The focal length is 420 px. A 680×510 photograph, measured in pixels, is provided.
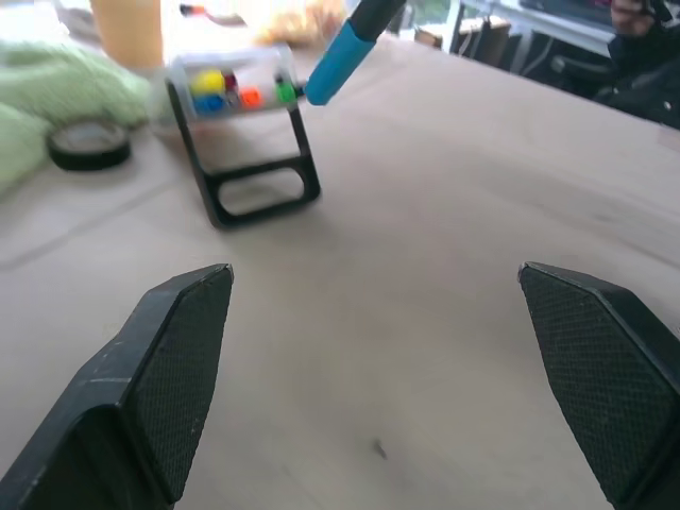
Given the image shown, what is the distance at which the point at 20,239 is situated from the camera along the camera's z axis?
0.231 m

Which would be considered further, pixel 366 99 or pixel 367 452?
pixel 366 99

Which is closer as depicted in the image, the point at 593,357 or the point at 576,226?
the point at 593,357

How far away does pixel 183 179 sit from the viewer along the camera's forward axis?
30.1 centimetres

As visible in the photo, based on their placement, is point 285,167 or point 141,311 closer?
point 141,311

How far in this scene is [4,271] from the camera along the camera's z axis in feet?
0.697

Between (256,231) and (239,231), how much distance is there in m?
0.011

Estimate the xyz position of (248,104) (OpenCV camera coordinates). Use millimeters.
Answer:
(-54, -89, 245)

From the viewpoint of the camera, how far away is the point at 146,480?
62 millimetres

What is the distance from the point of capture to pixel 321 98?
223 millimetres

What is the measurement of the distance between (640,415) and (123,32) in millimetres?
473

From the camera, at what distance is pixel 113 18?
1.250 ft

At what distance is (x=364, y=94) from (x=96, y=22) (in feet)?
0.893

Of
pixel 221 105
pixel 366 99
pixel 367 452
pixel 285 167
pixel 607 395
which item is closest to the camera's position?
pixel 607 395

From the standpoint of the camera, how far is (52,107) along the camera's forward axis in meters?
0.276

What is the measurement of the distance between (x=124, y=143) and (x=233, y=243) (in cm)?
12.5

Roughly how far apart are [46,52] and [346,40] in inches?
9.45

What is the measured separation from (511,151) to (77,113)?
37.0 centimetres

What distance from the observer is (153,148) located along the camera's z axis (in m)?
0.325

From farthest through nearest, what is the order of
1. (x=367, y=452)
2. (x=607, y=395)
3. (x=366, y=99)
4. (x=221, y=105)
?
(x=366, y=99), (x=221, y=105), (x=367, y=452), (x=607, y=395)

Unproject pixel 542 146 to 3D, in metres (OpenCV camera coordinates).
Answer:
(0.206, -0.113, 0.423)

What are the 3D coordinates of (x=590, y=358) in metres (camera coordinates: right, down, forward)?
(0.045, 0.018, 0.075)

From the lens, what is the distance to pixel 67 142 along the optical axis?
0.915ft
